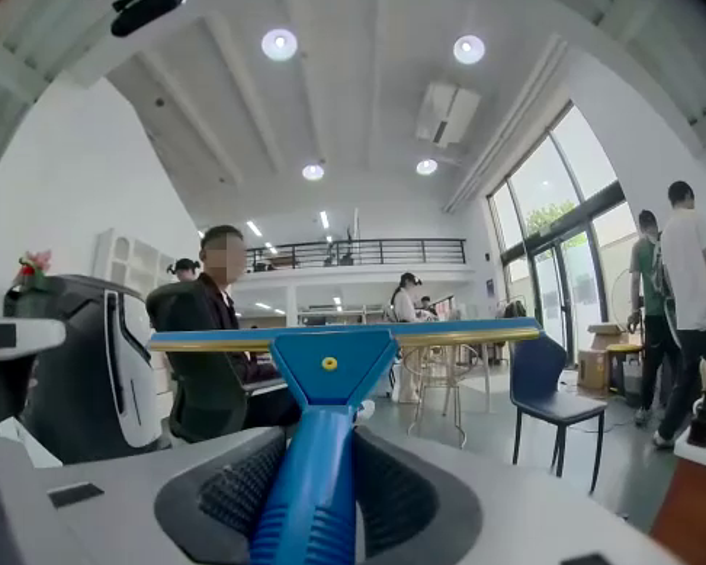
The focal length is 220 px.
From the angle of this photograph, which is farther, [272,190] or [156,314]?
[272,190]

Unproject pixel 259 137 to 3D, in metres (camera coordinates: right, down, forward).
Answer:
(-2.118, -3.620, 4.660)

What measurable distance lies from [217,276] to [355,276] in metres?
5.463

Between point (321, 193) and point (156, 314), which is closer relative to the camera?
point (156, 314)

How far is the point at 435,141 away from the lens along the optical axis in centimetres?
491.9

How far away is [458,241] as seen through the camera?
22.355 feet

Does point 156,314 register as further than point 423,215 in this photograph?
No

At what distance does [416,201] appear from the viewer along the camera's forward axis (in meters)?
6.833

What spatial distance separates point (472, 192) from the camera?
608.8cm

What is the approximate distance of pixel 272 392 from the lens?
0.717 metres

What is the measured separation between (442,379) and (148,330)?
2.186 metres

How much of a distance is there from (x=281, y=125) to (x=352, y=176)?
2408 mm

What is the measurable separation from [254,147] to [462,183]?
556.1 cm

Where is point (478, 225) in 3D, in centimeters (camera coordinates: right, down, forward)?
(365.3, -169.8, 615.4)

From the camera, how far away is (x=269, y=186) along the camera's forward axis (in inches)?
232.93

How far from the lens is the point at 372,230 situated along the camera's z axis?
22.044 ft

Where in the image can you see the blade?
(343, 334)

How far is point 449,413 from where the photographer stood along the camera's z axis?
2.118 metres
